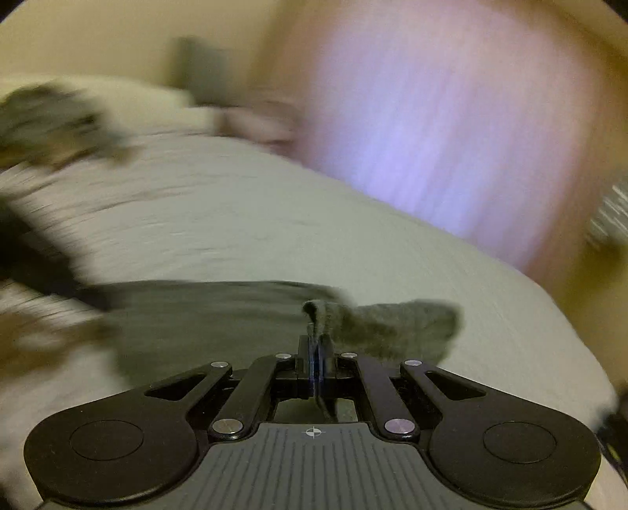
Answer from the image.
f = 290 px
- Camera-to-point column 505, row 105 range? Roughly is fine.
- Depth: 48 inches.
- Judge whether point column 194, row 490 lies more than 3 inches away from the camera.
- No.
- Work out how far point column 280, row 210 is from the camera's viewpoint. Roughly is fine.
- Roughly 29 inches from the viewpoint.
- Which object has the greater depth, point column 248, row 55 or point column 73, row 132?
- My answer is point column 248, row 55.
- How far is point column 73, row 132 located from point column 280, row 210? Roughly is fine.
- The distance is about 22 inches.
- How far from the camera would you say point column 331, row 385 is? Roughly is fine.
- Looks like 4 inches.
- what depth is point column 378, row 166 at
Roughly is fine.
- 64 inches or so.
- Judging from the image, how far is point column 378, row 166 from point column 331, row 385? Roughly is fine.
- I'd say 67 inches.
